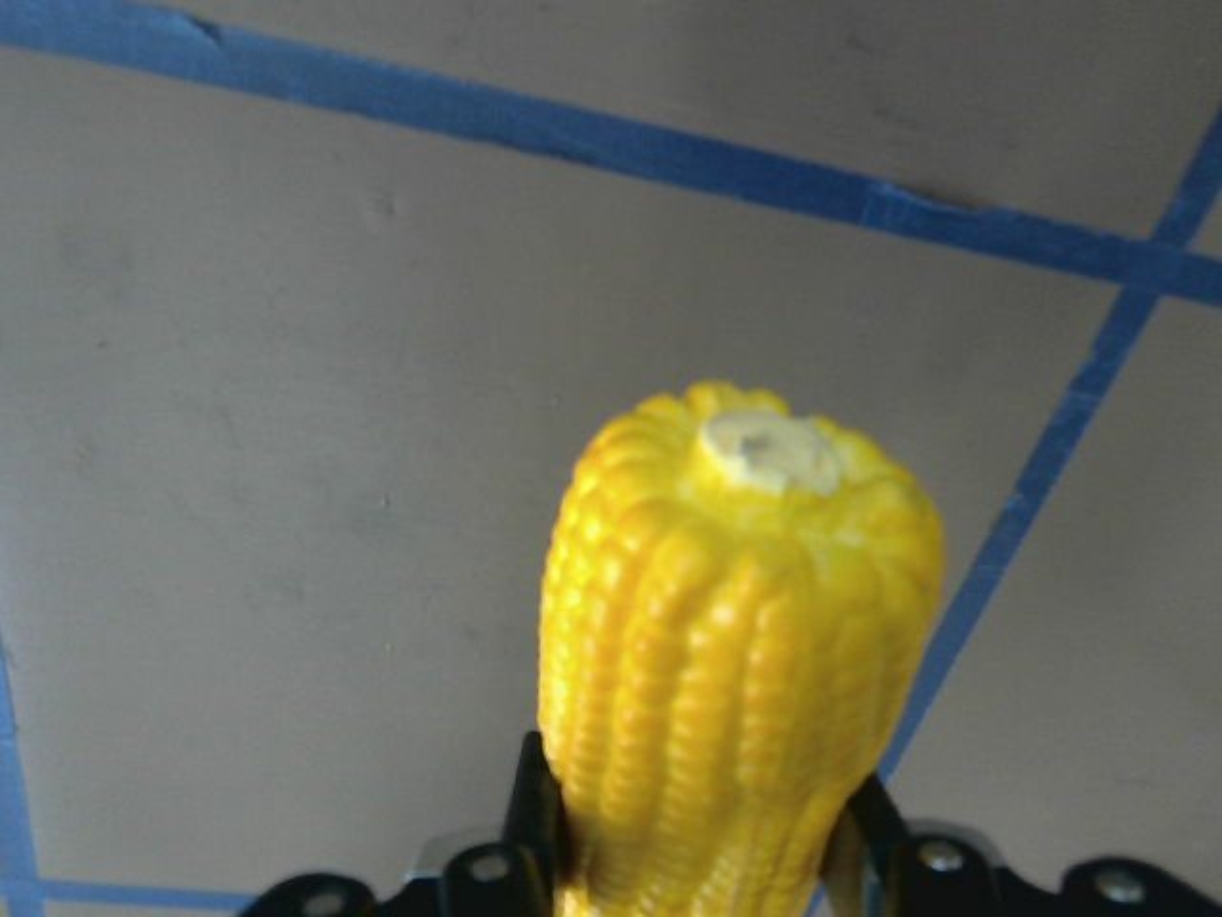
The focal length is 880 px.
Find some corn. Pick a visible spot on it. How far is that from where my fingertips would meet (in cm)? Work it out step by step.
Where the fingertips would meet: pixel (684, 778), depth ~ 16.0 cm
Corn: pixel (745, 574), depth ~ 9.9 cm
Ahead = object depth - fingertip depth = 9.9 - 16.0 = -6.1 cm
Right of the fingertips ~ 0.2 cm
Down from the fingertips ~ -4.5 cm
Total distance = sqrt(ahead**2 + right**2 + down**2) = sqrt((-6.1)**2 + 0.2**2 + (-4.5)**2) = 7.6 cm
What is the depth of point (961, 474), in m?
0.210
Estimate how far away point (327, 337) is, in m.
0.179
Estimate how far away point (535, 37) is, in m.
0.153
